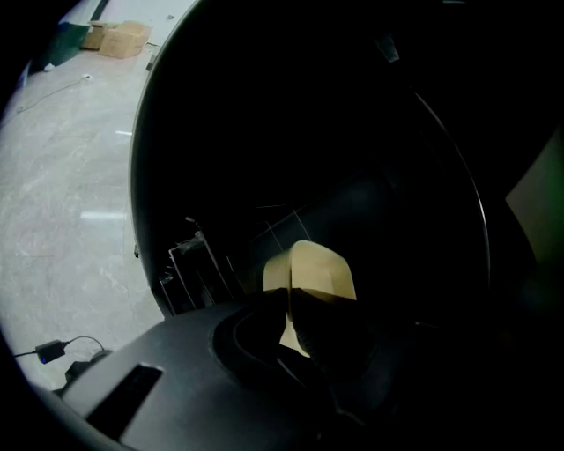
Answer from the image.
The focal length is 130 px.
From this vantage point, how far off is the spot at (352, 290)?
Somewhere near 7.2 in.
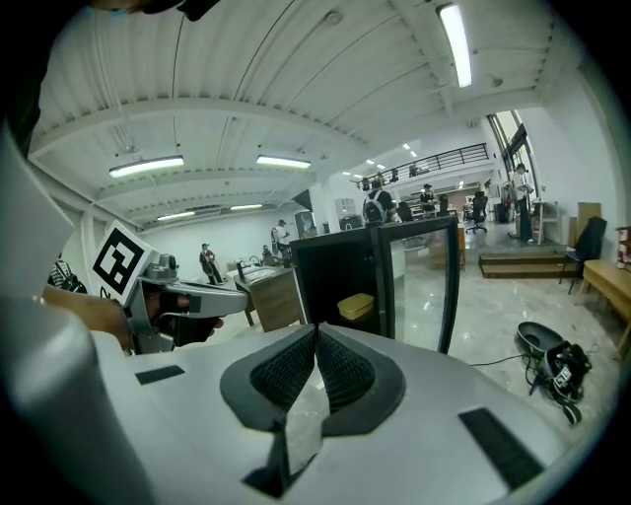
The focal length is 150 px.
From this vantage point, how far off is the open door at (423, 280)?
Somewhere near 17.3 in.
